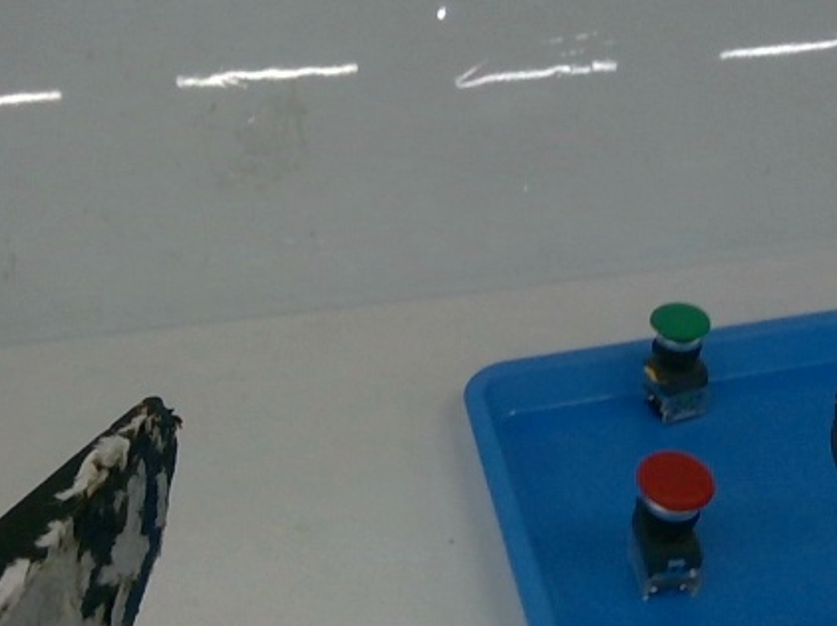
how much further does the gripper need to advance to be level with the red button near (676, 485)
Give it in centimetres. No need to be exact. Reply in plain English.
Projected onto the approach axis, the distance from the fingertips to the red button near (676, 485) comes to 20 cm.
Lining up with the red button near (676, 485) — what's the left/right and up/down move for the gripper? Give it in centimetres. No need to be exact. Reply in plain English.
To aim the arm at the red button near (676, 485), jog it 11 cm right and 23 cm down.
